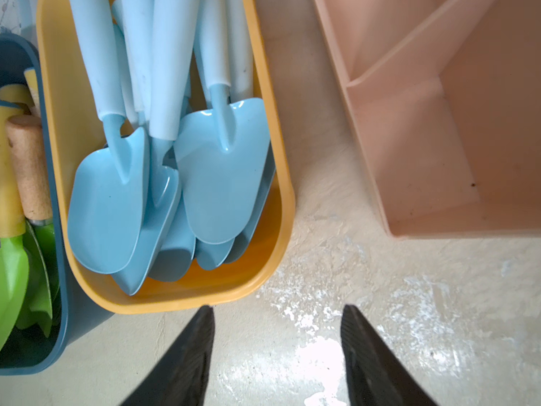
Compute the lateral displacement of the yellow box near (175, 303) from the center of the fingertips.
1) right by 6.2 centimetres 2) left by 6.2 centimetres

2

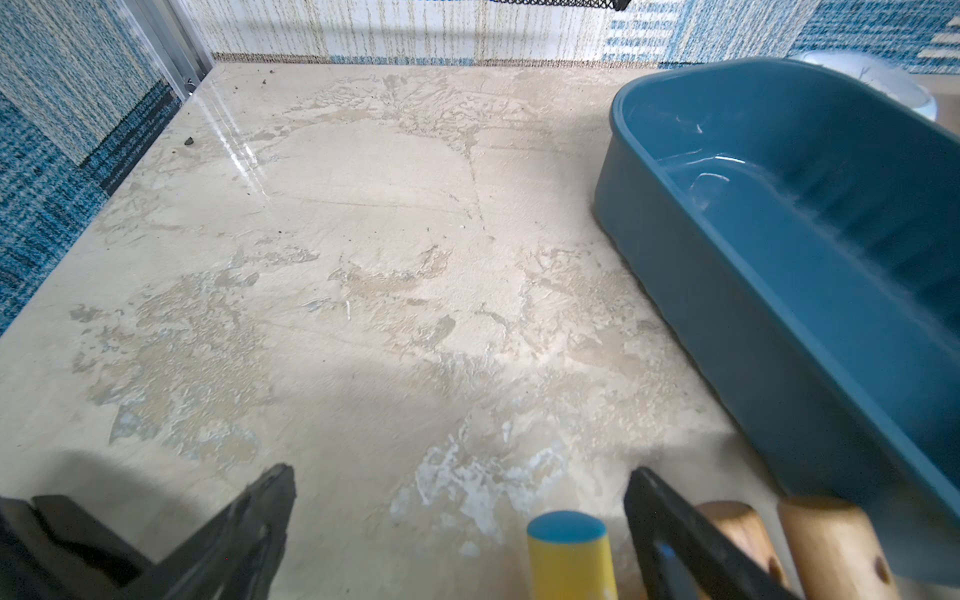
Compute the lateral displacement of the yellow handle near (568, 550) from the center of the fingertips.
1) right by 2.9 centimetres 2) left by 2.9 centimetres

1

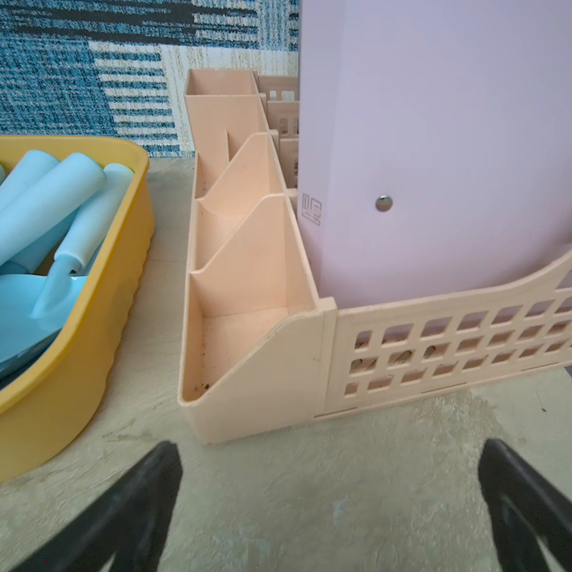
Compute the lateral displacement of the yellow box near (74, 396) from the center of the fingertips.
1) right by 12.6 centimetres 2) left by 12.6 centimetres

2

